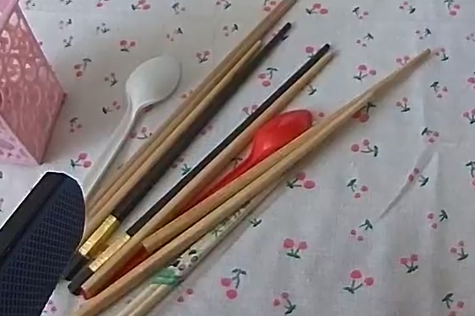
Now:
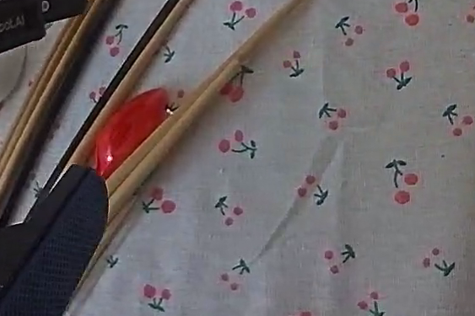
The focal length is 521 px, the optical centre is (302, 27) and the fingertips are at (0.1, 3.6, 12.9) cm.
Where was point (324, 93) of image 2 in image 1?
[424, 123]
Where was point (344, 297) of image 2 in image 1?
[440, 245]
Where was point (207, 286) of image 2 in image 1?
[338, 239]
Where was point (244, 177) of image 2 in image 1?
[369, 168]
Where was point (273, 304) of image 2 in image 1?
[390, 250]
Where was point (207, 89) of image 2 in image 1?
[344, 113]
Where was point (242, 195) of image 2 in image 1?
[368, 179]
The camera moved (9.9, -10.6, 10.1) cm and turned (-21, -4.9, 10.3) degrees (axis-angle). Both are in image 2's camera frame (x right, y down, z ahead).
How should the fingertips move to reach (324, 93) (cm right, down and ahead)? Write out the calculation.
Match in image 1: (424, 123)
Lens distortion: small
With the camera's turn undone = (424, 123) rotated by (21, 4.9, -10.3) degrees = (472, -98)
Parallax in y = -98 - 93 = -191 px
Pixels from centre = -98 - 27 = -125 px
Depth = (focal length * move down - pixels from centre * move ahead) / parallax = (521 * (-10.6) - (-125) * 10.1) / (-191) = (-5522.6 - (-1262.5)) / (-191) = -4260.1 / (-191) = 22.3 cm
Right of the camera = (x - centre x) * depth / focal length = (324 - 302) * 22.3 / 521 = 0.9 cm
Down from the camera = (y - centre y) * depth / focal length = (93 - 27) * 22.3 / 521 = 2.8 cm
From the fingertips = (right, down, depth) - fingertips = (0.9, 2.8, 22.3) - (0.1, 3.6, 12.9) = (0.8, -0.8, 9.4) cm
Is that point where the fingertips would close? no
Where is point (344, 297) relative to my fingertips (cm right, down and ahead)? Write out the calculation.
Match in image 1: (440, 245)
Lens distortion: significant, but it mostly cancels in the depth
With the camera's turn undone = (440, 245) rotated by (21, 4.9, -10.3) degrees = (496, 16)
Parallax in y = 16 - 297 = -281 px
Pixels from centre = 16 - 27 = -11 px
Depth = (focal length * move down - pixels from centre * move ahead) / parallax = (521 * (-10.6) - (-11) * 10.1) / (-281) = (-5522.6 - (-111.1)) / (-281) = -5411.5 / (-281) = 19.3 cm
Right of the camera: about 1.7 cm
Down from the camera: about 11.1 cm
From the fingertips = (right, down, depth) - fingertips = (1.7, 11.1, 19.3) - (0.1, 3.6, 12.9) = (1.6, 7.5, 6.4) cm
Is that point where the fingertips would close? no
